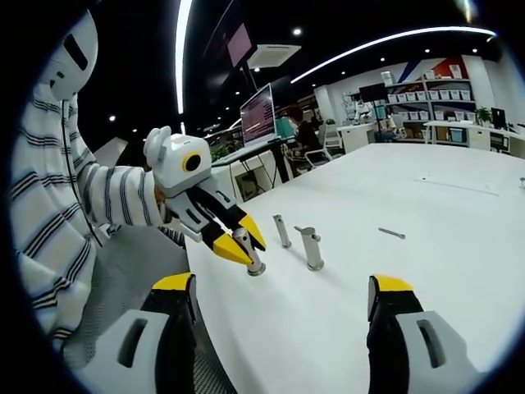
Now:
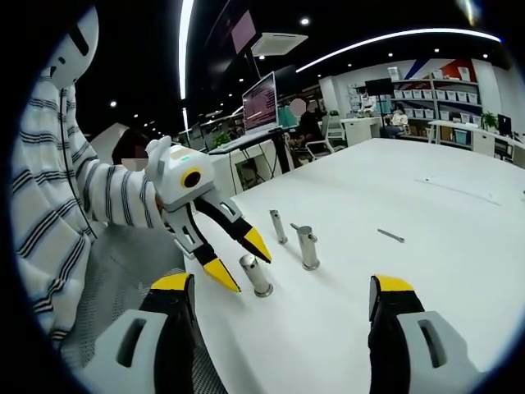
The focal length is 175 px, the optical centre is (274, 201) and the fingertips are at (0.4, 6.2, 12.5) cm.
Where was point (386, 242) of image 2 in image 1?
[386, 240]
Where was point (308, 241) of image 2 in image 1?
[312, 241]
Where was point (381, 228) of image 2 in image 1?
[381, 227]
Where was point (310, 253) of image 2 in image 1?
[314, 254]
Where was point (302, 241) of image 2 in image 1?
[305, 242]
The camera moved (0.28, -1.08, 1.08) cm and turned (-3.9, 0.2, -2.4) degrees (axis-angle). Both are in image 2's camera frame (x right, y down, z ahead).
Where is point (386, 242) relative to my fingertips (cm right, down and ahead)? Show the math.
Same point in image 1: (386, 240)
Lens distortion: significant, but it mostly cancels in the depth
Corrected for the turn = (386, 240) rotated by (3.9, -0.2, 2.4) degrees = (382, 232)
Shift in y = 232 - 242 = -10 px
Pixels from centre = 232 - 201 = 31 px
Depth = (focal length × move down - pixels from centre × move ahead) / shift = (175 × (-1.08) - 31 × 1.08) / (-10) = (-189 - 33.48) / (-10) = -222.48 / (-10) = 22.2 cm
Right of the camera ≈ 17.1 cm
Down from the camera ≈ 6.3 cm
Offset = (right, down, depth) - fingertips = (17.1, 6.3, 22.2) - (0.4, 6.2, 12.5) = (16.7, 0.1, 9.7) cm
If I closed now, would that point be between the fingertips? no
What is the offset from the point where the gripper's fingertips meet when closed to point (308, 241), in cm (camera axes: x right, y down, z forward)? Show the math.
Same point in image 1: (312, 241)
Lens distortion: small
Corrected for the turn = (312, 241) rotated by (3.9, -0.2, 2.4) degrees = (309, 230)
Shift in y = 230 - 241 = -11 px
Pixels from centre = 230 - 201 = 29 px
Depth = (focal length × move down - pixels from centre × move ahead) / shift = (175 × (-1.08) - 29 × 1.08) / (-11) = (-189 - 31.32) / (-11) = -220.32 / (-11) = 20.0 cm
Right of the camera ≈ 4.1 cm
Down from the camera ≈ 4.8 cm
Offset = (right, down, depth) - fingertips = (4.1, 4.8, 20.0) - (0.4, 6.2, 12.5) = (3.7, -1.4, 7.5) cm
If I closed now, would that point be between the fingertips? no
